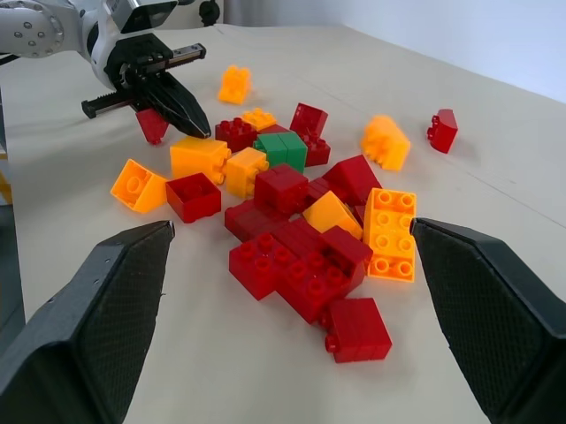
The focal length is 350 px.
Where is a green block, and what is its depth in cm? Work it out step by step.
Position in the image: (292, 140)
Endpoints: (286, 154), (306, 147)
Size in the image = sqrt((306 - 286)^2 + (154 - 147)^2) = 21 px
True size ≈ 1.9 cm
Distance from the camera = focal length * true size / size in the image = 350 * 1.9 / 21 = 31.7 cm
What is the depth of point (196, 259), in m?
0.238
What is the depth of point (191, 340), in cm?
19.1
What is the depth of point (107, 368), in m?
0.062
